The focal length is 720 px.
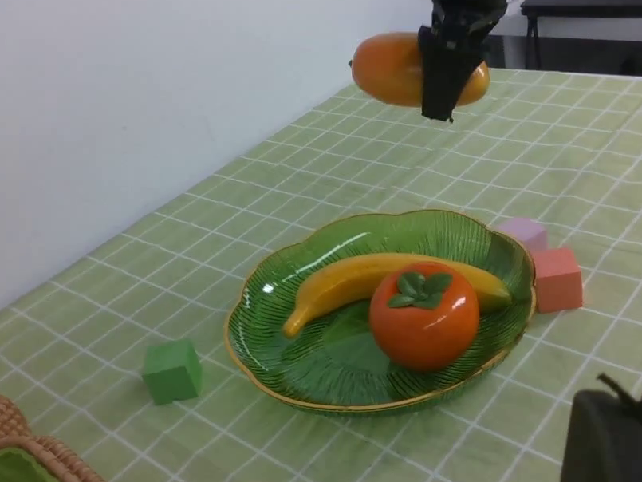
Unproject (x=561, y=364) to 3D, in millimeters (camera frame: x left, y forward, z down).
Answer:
(-179, 529, 92)

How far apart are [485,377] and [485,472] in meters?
0.086

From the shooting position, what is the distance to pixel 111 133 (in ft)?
2.505

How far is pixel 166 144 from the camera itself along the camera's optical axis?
0.817 meters

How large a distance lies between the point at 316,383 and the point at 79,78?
0.393 meters

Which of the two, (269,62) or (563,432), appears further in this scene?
(269,62)

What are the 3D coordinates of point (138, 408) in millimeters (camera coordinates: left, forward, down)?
(147, 584, 136)

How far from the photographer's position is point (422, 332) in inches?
19.91

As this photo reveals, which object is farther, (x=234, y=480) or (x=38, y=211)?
(x=38, y=211)

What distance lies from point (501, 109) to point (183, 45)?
410 mm

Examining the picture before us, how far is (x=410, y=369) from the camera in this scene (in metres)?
0.536

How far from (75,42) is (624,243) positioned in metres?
0.549

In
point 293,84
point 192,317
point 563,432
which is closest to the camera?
point 563,432

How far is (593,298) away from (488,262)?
9.0 cm

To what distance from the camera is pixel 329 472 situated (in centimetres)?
48.7

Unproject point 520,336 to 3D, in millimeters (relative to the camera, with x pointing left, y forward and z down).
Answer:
(-149, 533, 71)

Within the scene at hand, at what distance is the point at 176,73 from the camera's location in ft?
2.638

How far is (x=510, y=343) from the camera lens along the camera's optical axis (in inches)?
20.78

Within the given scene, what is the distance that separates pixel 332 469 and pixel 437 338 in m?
0.116

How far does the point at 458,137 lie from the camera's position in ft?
2.920

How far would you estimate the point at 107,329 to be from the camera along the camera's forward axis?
0.691m

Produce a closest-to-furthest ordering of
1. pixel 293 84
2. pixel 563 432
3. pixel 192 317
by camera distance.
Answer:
pixel 563 432
pixel 192 317
pixel 293 84

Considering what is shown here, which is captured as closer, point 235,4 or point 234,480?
point 234,480
